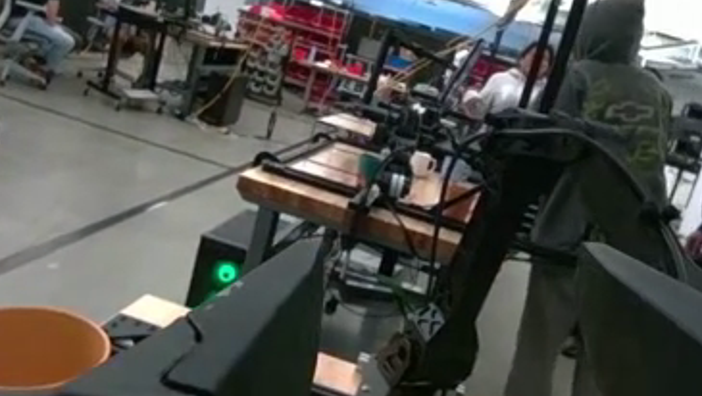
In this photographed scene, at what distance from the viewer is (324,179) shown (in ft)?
6.829

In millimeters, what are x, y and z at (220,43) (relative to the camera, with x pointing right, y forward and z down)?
(-1172, 5683, -1406)

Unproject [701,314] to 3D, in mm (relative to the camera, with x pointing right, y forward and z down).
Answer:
(43, 74, 14)

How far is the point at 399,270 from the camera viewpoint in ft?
10.107

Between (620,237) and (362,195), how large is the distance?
4.452ft

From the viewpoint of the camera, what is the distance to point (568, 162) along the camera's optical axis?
594mm

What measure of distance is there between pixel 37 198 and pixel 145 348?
154.70 inches

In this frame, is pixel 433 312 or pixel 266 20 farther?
pixel 266 20

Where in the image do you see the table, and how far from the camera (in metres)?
(397, 222), 1.835 metres

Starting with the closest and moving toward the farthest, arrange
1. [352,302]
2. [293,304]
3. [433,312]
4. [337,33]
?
1. [293,304]
2. [433,312]
3. [352,302]
4. [337,33]

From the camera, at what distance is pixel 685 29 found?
15.130ft

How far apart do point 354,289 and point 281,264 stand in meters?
2.796

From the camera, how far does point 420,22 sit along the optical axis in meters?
5.442

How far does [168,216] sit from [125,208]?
0.245 meters

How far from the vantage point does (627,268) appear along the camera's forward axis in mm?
90

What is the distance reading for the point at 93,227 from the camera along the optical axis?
342.3 centimetres

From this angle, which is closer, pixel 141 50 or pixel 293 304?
pixel 293 304

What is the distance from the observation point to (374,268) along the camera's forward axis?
3.050m
